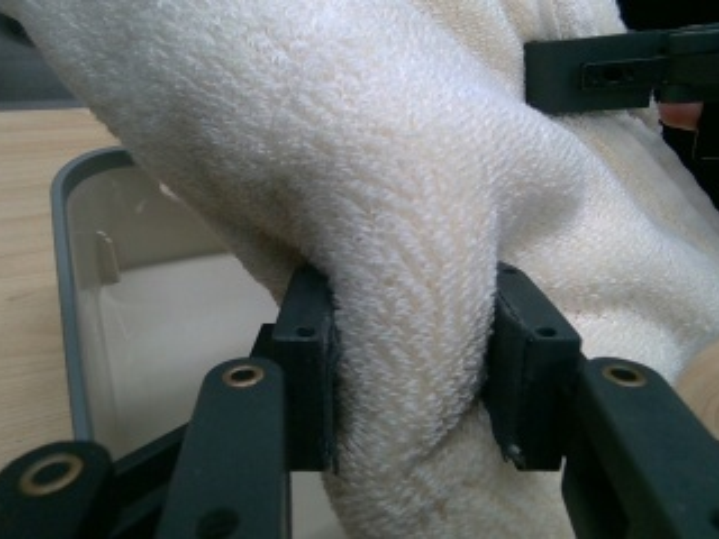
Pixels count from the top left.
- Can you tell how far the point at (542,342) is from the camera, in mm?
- 73 millimeters
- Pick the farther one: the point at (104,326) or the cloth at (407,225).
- the point at (104,326)
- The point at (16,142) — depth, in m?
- 0.384 meters
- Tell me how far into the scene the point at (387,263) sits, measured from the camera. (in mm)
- 81 millimeters
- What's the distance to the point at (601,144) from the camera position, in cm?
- 16.4 centimeters
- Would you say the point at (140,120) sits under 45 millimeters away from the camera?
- no
